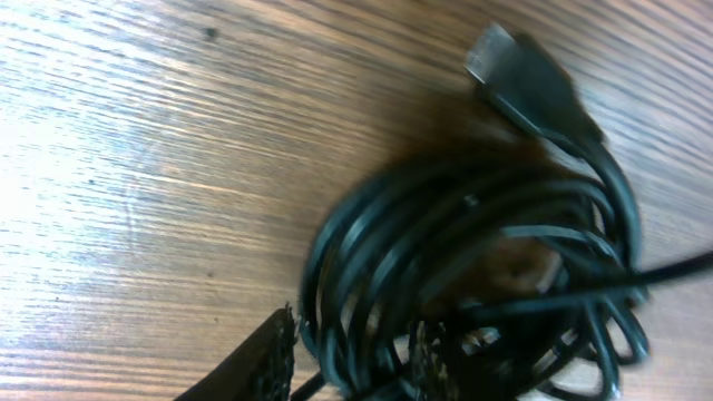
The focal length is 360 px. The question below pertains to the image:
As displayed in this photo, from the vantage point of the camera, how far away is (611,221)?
11.2 cm

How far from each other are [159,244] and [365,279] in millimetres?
62

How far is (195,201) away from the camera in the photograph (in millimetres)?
101

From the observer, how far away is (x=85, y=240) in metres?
0.101

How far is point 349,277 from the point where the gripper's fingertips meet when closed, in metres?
0.016

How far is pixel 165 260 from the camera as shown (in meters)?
0.109

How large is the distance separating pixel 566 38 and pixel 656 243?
108 mm

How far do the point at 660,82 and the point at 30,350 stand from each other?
218 mm

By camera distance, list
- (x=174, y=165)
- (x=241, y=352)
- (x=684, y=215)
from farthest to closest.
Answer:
(x=684, y=215), (x=174, y=165), (x=241, y=352)

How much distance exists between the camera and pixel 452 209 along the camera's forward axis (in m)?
0.100

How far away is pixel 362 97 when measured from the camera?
95 millimetres

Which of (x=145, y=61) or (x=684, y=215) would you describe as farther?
(x=684, y=215)

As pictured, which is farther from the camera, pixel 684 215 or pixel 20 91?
pixel 684 215

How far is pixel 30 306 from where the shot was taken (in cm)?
10.8

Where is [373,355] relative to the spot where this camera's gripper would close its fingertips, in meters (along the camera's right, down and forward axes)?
(0.006, 0.013, 0.013)

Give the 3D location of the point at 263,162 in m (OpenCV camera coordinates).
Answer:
(-0.026, -0.011, 0.099)

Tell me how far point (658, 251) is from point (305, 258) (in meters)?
0.151

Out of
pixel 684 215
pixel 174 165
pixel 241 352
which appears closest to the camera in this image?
pixel 241 352

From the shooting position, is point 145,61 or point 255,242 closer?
point 145,61

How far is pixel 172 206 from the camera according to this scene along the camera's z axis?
100mm

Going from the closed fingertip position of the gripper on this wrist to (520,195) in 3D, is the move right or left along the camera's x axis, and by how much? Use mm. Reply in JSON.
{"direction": "right", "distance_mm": 46}

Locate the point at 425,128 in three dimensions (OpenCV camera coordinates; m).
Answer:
(0.019, -0.021, 0.103)

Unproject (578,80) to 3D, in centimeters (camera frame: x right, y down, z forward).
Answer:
(6.5, -3.5, 10.5)

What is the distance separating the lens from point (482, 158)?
104 millimetres

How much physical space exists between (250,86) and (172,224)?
0.046 metres

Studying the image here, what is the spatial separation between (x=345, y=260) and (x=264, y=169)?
0.035 meters

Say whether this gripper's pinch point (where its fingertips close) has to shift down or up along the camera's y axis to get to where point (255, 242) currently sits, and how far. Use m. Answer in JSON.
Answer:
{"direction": "up", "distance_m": 0.021}
